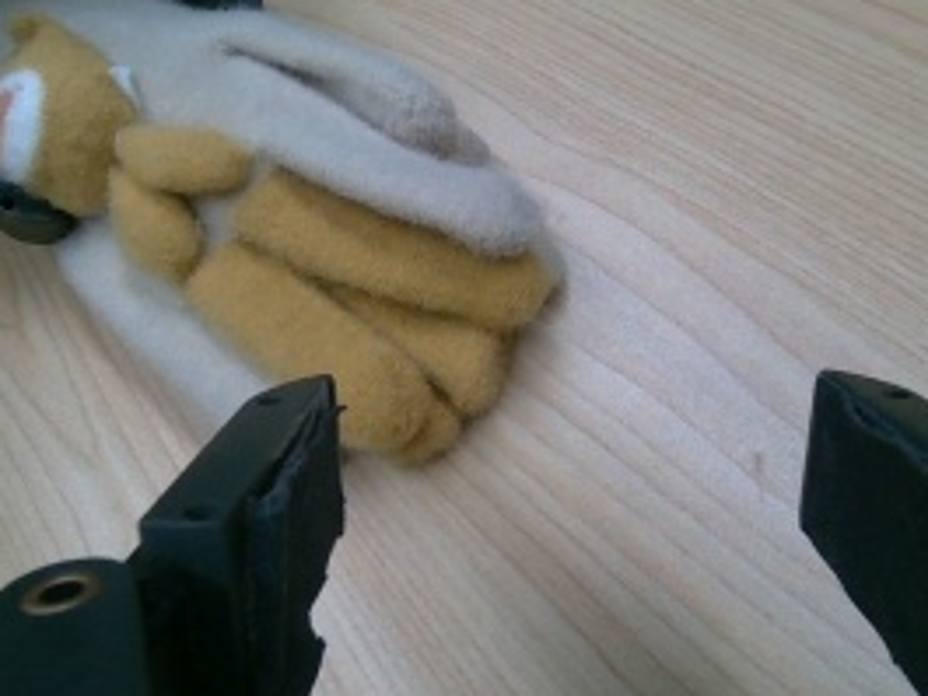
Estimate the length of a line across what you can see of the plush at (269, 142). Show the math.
Actual span ~ 8.9 cm
Edge pixels: (96, 316), (363, 49)
Span in the image = sqrt((363 - 96)**2 + (316 - 49)**2) = 378 px
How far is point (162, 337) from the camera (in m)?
0.17
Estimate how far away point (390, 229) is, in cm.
15.6
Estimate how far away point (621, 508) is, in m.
0.15
